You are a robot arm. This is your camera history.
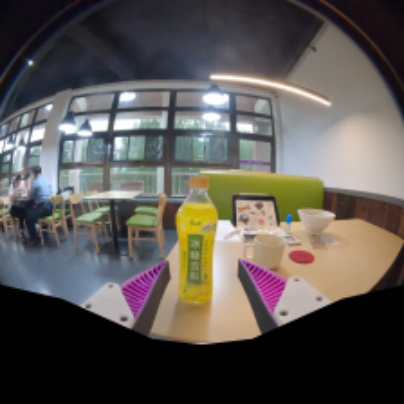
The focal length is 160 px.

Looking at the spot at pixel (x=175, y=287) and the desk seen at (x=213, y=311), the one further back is the spot at pixel (x=175, y=287).
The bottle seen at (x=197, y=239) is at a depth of 0.2m.
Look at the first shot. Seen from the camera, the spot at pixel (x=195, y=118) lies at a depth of 3.1m.
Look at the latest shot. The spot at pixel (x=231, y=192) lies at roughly 1.4m from the camera.
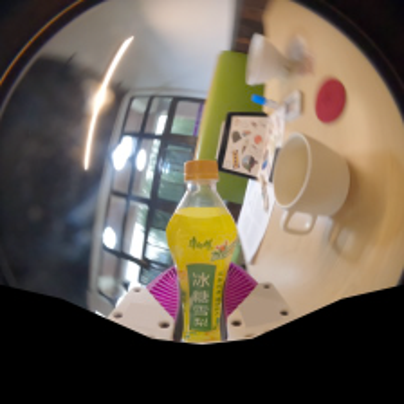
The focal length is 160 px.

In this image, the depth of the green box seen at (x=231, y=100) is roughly 1.0m.
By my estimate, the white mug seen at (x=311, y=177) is 0.1m from the camera.
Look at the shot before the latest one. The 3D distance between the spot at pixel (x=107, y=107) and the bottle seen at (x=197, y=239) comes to 4.0m.
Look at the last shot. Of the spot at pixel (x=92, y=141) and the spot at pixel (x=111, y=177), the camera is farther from the spot at pixel (x=111, y=177).
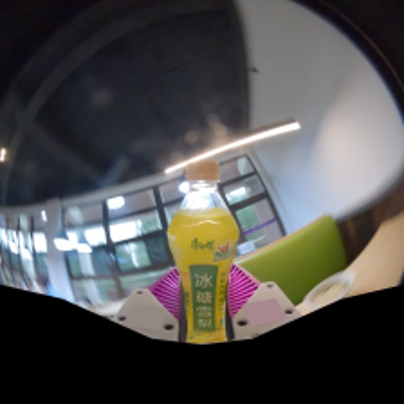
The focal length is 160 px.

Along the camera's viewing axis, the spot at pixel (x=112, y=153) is 2.6m out.
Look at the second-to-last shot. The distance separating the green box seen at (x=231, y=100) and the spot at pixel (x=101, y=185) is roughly 3.2m.
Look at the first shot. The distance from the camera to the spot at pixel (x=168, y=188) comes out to 3.3m.
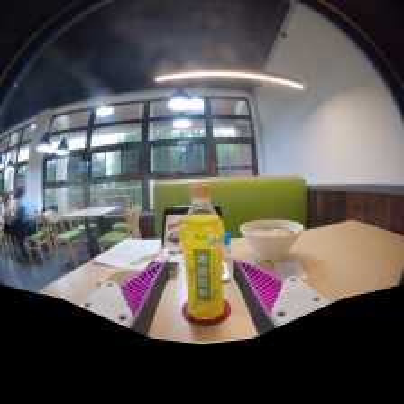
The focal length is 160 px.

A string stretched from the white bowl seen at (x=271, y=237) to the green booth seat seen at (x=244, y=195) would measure 0.9m.
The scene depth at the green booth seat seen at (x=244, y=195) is 1.2m.
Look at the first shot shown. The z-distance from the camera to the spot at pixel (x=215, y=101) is 2.0m.
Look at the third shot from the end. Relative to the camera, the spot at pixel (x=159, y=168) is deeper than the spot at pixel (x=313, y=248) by 2.9m.
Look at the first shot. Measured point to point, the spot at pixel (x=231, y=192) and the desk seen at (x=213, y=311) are 1.2m apart.
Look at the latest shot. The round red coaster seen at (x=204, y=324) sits 0.2m from the camera.
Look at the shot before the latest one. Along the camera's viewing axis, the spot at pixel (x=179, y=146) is 3.1m out.
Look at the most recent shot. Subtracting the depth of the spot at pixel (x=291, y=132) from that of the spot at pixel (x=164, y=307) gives -1.6m.
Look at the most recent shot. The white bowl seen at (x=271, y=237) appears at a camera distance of 0.4m.
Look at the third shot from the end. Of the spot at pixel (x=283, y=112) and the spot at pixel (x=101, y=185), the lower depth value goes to the spot at pixel (x=283, y=112).
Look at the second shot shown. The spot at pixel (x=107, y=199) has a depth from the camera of 3.0m.
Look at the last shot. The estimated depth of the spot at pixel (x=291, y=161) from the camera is 2.0m.
